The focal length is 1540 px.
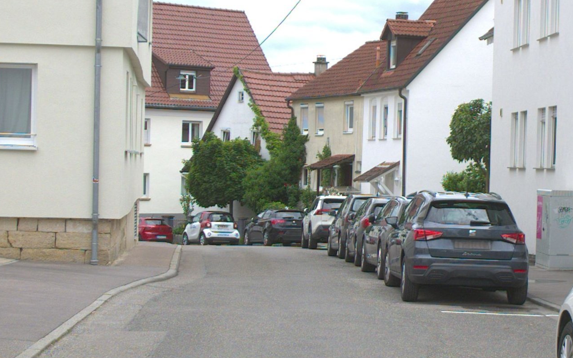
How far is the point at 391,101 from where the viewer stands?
60.6 metres

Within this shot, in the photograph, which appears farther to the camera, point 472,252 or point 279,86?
point 279,86

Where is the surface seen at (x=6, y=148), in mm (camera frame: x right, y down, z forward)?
(-4821, -518, 26586)

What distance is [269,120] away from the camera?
7362 centimetres

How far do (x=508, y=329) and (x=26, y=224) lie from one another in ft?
38.8

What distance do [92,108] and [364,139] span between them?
37.3 meters

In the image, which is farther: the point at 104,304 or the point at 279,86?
the point at 279,86

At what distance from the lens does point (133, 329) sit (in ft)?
53.3

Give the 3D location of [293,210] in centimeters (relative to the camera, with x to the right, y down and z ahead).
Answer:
(27, 117, 5682)

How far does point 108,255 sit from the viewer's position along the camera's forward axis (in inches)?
1056

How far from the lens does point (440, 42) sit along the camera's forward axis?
59445 millimetres

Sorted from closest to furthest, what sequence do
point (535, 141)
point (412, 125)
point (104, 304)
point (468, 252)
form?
point (104, 304)
point (468, 252)
point (535, 141)
point (412, 125)

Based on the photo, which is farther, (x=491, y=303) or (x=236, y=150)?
(x=236, y=150)

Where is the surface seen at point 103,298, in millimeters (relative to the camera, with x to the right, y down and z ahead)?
(-2343, 1517, 19726)

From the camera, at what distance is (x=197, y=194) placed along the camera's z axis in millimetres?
76164

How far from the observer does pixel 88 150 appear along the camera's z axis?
26777 mm

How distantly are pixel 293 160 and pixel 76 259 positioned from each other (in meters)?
42.1

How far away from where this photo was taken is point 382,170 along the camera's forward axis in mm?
61885

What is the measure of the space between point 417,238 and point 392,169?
36.7 meters

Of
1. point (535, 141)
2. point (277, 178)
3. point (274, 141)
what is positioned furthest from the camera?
point (274, 141)

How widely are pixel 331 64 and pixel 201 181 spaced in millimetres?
9756

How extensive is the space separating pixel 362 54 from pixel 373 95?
25.2 ft

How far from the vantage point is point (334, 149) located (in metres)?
66.2
